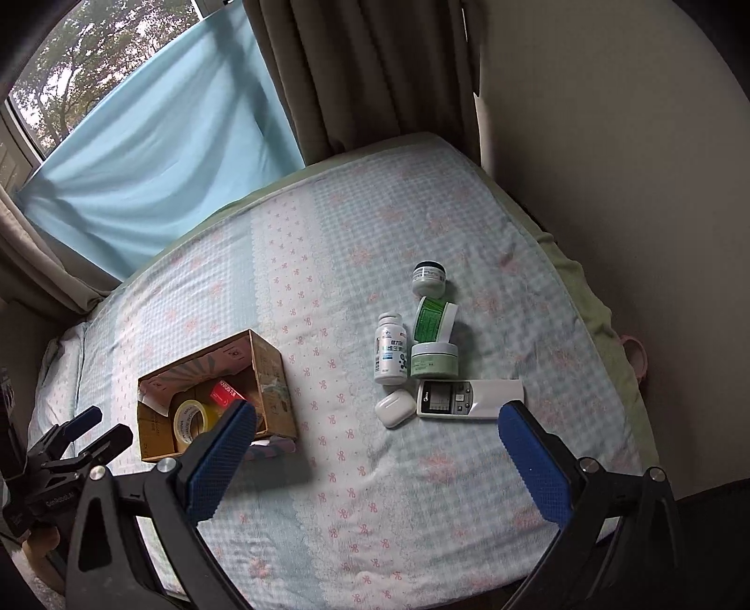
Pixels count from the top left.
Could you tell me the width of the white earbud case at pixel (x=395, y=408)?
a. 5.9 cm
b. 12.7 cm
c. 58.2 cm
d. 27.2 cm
a
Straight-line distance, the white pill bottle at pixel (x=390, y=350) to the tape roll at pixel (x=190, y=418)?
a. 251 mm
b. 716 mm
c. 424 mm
c
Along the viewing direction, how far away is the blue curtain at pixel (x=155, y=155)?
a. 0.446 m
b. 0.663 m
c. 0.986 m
b
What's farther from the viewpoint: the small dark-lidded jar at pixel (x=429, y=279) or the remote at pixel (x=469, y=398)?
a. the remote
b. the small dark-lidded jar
b
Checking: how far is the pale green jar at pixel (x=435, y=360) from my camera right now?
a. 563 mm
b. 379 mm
b
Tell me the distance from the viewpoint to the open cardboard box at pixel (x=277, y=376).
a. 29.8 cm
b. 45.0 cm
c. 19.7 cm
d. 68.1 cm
b
